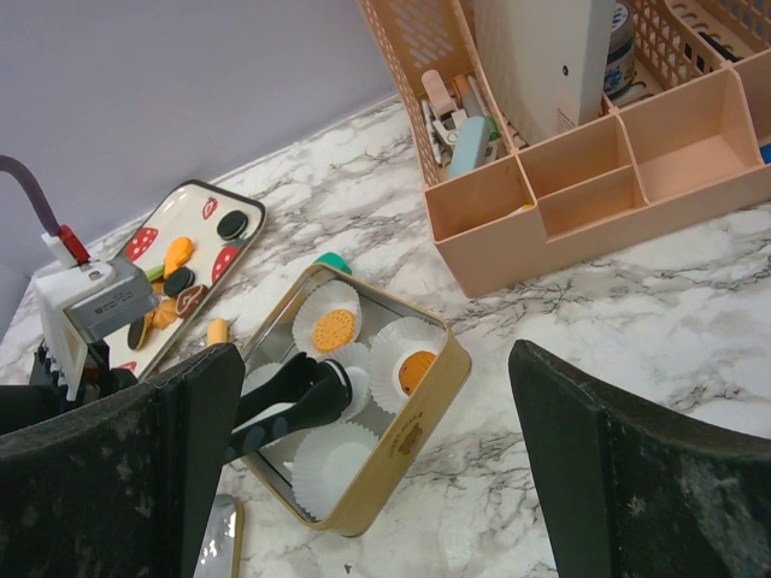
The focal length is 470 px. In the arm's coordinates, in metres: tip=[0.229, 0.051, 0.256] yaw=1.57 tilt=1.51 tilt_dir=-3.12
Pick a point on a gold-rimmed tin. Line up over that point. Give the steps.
Gold-rimmed tin: pixel (416, 446)
Where the gripper would land: (530, 507)
Gap right in the picture ≈ -0.079 m
Gap up in the picture ≈ 0.051 m
Picture right, in the arm's axes = (cos(yaw), sin(yaw)) = (cos(1.57), sin(1.57)) = (0.001, 1.000)
Picture up, in the arm's axes = (-sin(yaw), cos(yaw)) = (-1.000, 0.001)
Move = gap right × picture right + gap up × picture up = -0.079 × (0.001, 1.000) + 0.051 × (-1.000, 0.001) = (-0.051, -0.079) m
Goal = tip + move = (0.229, 0.051) + (-0.051, -0.079) = (0.178, -0.028) m
Distance to move = √((-0.051)² + (-0.079)²) = 0.094 m
Lined up to begin with (within 0.02 m)? 0.094 ≥ 0.02, so no
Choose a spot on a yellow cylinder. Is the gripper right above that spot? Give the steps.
Yellow cylinder: pixel (218, 329)
Where the gripper would land: (530, 507)
Gap right in the picture ≈ -0.311 m
Gap up in the picture ≈ 0.216 m
Picture right, in the arm's axes = (cos(yaw), sin(yaw)) = (cos(1.57), sin(1.57)) = (0.001, 1.000)
Picture up, in the arm's axes = (-sin(yaw), cos(yaw)) = (-1.000, 0.001)
Move = gap right × picture right + gap up × picture up = -0.311 × (0.001, 1.000) + 0.216 × (-1.000, 0.001) = (-0.216, -0.311) m
Goal = tip + move = (0.229, 0.051) + (-0.216, -0.311) = (0.013, -0.260) m
Distance to move = √((-0.216)² + (-0.311)²) = 0.379 m
Lined up (within 0.02 m)? 0.379 ≥ 0.02, so no
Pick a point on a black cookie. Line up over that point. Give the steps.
Black cookie: pixel (339, 385)
Where the gripper would land: (530, 507)
Gap right in the picture ≈ -0.123 m
Gap up in the picture ≈ 0.092 m
Picture right, in the arm's axes = (cos(yaw), sin(yaw)) = (cos(1.57), sin(1.57)) = (0.001, 1.000)
Picture up, in the arm's axes = (-sin(yaw), cos(yaw)) = (-1.000, 0.001)
Move = gap right × picture right + gap up × picture up = -0.123 × (0.001, 1.000) + 0.092 × (-1.000, 0.001) = (-0.092, -0.123) m
Goal = tip + move = (0.229, 0.051) + (-0.092, -0.123) = (0.137, -0.072) m
Distance to move = √((-0.092)² + (-0.123)²) = 0.154 m
Lined up to begin with (within 0.02 m)? 0.154 ≥ 0.02, so no
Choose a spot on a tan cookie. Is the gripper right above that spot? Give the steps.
Tan cookie: pixel (334, 329)
Where the gripper would land: (530, 507)
Gap right in the picture ≈ -0.155 m
Gap up in the picture ≈ 0.174 m
Picture right, in the arm's axes = (cos(yaw), sin(yaw)) = (cos(1.57), sin(1.57)) = (0.001, 1.000)
Picture up, in the arm's axes = (-sin(yaw), cos(yaw)) = (-1.000, 0.001)
Move = gap right × picture right + gap up × picture up = -0.155 × (0.001, 1.000) + 0.174 × (-1.000, 0.001) = (-0.174, -0.155) m
Goal = tip + move = (0.229, 0.051) + (-0.174, -0.155) = (0.055, -0.104) m
Distance to move = √((-0.174)² + (-0.155)²) = 0.233 m
Lined up (within 0.02 m)? 0.233 ≥ 0.02, so no
